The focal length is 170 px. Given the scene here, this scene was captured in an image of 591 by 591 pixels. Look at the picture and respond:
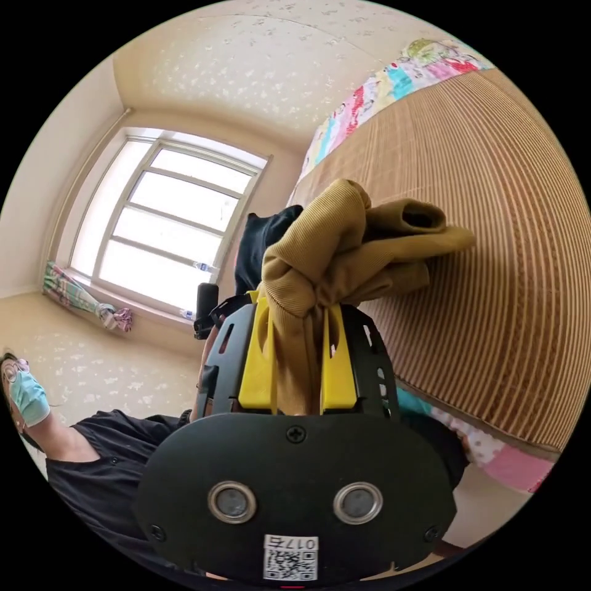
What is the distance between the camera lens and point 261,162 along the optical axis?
1.30m

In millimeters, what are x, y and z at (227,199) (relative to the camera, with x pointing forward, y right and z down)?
(1418, -656, -971)

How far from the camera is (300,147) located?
4.095ft

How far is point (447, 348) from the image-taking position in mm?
141

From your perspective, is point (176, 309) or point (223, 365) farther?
point (176, 309)

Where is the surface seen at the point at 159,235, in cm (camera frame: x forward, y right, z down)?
(122.9, -125.1, -60.3)

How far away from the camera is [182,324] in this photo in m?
1.26

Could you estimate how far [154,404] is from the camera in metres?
0.66

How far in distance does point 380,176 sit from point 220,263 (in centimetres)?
135.6

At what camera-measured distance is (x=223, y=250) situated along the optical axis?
4.636 ft

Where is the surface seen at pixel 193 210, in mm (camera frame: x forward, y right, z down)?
(1314, -950, -838)

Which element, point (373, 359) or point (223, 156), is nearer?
point (373, 359)

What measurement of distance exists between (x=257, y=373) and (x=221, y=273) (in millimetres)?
1441

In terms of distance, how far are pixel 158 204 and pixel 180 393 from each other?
64.15 inches

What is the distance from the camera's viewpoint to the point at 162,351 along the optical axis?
1.17 metres

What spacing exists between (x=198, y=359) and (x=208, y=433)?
164.2 centimetres

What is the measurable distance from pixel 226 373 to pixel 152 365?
4.613 ft

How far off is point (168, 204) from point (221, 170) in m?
0.62

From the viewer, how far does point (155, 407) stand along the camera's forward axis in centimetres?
63.7

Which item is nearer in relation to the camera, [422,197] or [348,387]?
[348,387]

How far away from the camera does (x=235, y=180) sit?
1.41 meters

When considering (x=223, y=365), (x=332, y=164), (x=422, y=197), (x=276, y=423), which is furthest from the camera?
(x=332, y=164)

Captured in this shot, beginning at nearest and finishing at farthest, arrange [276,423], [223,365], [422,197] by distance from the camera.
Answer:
[276,423] → [223,365] → [422,197]
